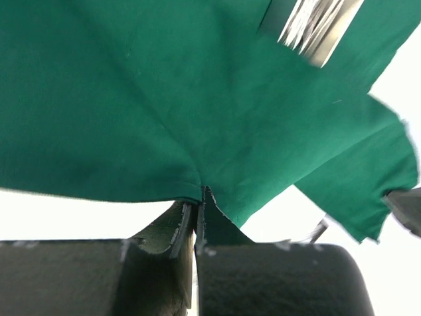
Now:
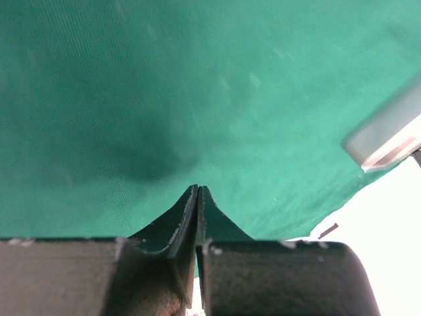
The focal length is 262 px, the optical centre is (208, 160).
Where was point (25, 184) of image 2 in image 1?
out of view
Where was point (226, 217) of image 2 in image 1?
on the gripper
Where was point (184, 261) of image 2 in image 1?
on the gripper
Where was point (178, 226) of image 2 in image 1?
on the gripper
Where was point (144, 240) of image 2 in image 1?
on the gripper
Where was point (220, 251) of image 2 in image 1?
on the gripper
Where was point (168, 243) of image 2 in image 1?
on the gripper
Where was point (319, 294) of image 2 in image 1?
on the gripper
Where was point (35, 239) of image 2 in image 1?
on the gripper
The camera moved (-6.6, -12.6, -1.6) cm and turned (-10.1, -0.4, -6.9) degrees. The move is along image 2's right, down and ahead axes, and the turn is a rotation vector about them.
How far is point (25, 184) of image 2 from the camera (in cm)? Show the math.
Match in image 1: out of view, so can't triangulate
Depth by eye ≈ 10.1 cm
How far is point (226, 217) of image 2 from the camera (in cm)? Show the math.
Match in image 1: it moves with the camera, so can't triangulate
Depth by eye ≈ 9.6 cm
